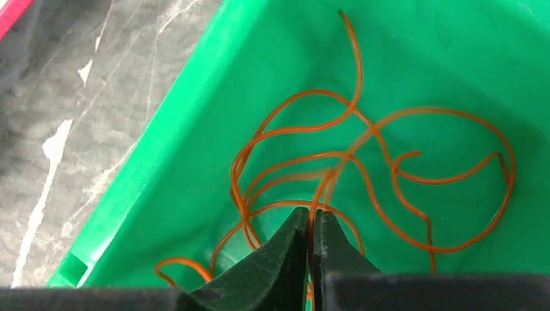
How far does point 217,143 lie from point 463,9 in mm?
80

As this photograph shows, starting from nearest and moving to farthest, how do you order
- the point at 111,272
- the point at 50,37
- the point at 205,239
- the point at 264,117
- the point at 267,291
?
1. the point at 267,291
2. the point at 111,272
3. the point at 264,117
4. the point at 205,239
5. the point at 50,37

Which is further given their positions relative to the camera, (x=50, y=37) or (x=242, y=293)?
(x=50, y=37)

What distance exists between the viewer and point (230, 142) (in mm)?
142

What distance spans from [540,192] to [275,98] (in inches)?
4.04

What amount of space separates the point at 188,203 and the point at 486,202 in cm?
11.8

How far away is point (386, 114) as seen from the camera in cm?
17.2

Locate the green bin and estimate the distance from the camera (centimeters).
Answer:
(539, 62), 10.4 centimeters

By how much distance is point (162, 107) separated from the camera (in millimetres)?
108

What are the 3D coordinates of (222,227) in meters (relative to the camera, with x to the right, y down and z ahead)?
(-0.022, 0.032, 0.187)

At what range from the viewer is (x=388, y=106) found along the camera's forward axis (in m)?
0.17

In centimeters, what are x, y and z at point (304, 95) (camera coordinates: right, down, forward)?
(1.3, -2.5, 17.5)

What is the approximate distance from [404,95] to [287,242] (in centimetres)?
9.3

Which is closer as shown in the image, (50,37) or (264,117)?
(264,117)

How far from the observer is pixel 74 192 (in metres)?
0.21

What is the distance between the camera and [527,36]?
0.10m

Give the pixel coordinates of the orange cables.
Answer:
[366, 175]

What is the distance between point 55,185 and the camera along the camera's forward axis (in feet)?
0.69

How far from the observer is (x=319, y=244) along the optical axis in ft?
0.35
